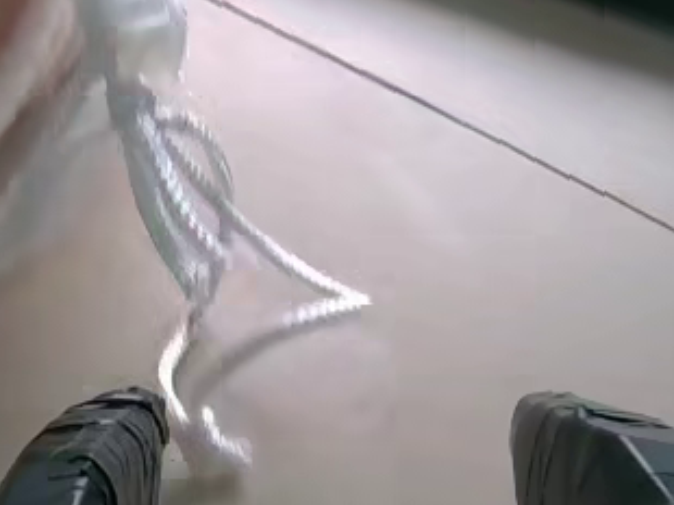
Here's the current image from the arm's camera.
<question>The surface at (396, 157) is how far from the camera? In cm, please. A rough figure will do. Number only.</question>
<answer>22</answer>
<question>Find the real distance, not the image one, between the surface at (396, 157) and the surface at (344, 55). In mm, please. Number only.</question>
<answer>51</answer>
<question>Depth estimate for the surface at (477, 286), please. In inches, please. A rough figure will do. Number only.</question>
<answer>8</answer>
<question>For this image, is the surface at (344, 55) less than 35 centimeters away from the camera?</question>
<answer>yes</answer>
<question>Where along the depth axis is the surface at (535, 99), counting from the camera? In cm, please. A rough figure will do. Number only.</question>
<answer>26</answer>
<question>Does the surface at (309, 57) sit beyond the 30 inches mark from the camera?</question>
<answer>no</answer>
